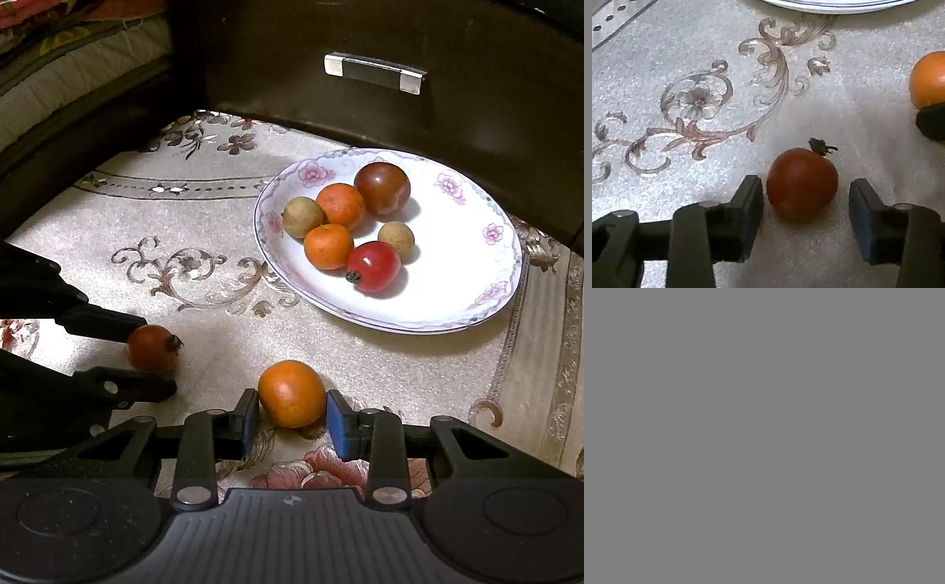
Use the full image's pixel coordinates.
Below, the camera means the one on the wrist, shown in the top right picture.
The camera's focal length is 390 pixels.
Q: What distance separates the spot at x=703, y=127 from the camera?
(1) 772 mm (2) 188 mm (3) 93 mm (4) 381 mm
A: 2
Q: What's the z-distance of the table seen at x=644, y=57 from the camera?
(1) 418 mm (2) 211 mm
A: 2
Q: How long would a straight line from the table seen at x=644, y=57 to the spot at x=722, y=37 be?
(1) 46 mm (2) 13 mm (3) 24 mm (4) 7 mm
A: 1
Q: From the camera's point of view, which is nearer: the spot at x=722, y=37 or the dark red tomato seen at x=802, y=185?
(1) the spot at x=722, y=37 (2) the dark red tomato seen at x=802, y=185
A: 2
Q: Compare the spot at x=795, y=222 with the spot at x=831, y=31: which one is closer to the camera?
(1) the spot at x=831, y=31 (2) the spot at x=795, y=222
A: 2
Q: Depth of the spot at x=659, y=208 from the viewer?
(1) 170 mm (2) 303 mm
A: 1
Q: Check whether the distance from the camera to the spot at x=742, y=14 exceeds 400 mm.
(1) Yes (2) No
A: 2
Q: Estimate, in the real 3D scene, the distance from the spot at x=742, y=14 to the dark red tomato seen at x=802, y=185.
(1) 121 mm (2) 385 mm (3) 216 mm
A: 1
